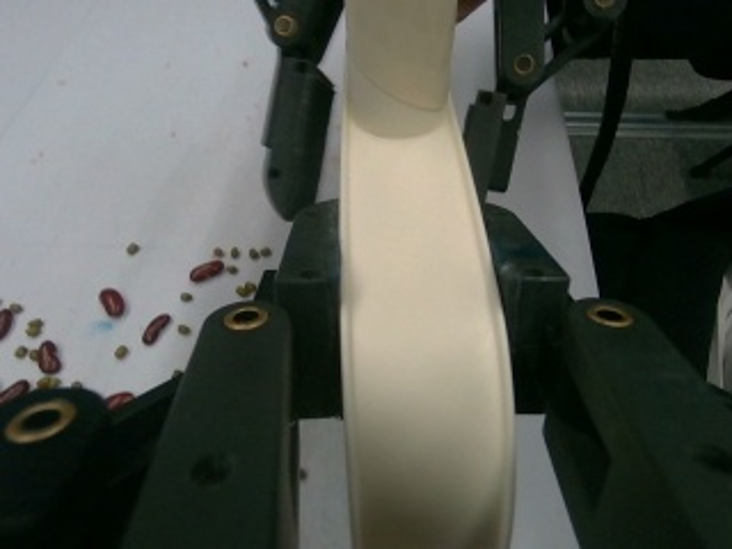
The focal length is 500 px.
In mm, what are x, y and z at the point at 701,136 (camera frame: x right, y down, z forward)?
(807, -333, 1171)

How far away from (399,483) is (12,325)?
0.235 metres

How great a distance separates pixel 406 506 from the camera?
7.4 centimetres

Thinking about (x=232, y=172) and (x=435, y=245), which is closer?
(x=435, y=245)

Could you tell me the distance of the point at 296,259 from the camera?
0.090m

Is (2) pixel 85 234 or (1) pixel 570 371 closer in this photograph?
(1) pixel 570 371

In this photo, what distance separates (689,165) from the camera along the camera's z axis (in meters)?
1.125

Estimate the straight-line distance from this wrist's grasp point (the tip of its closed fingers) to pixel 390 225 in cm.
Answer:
1.5

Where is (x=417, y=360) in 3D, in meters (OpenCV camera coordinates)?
(0.008, 0.014, 0.079)

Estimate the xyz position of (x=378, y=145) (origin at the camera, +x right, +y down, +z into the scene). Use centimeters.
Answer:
(0.3, -2.7, 10.4)

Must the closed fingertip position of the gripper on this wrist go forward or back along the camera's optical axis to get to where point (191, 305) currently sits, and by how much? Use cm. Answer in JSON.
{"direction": "forward", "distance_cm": 12.7}

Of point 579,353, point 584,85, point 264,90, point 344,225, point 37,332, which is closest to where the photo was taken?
point 579,353

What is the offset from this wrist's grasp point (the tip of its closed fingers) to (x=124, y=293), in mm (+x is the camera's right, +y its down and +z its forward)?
(-123, 14, 133)

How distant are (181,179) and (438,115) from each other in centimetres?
21.3

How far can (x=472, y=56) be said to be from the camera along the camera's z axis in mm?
327

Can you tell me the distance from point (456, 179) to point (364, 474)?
57 mm

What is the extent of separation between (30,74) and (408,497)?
1.327 ft

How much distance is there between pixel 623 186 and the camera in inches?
43.68

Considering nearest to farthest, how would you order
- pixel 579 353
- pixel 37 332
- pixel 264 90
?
pixel 579 353
pixel 37 332
pixel 264 90

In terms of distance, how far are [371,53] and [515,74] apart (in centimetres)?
5.1

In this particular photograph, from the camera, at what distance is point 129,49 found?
0.359 meters

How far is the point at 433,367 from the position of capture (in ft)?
0.258

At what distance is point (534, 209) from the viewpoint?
0.827 feet

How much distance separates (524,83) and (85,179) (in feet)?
0.841

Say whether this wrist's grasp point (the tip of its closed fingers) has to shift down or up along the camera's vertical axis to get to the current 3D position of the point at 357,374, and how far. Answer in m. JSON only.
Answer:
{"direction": "down", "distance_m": 0.020}

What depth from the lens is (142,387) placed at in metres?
0.212

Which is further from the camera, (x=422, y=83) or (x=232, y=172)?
(x=232, y=172)
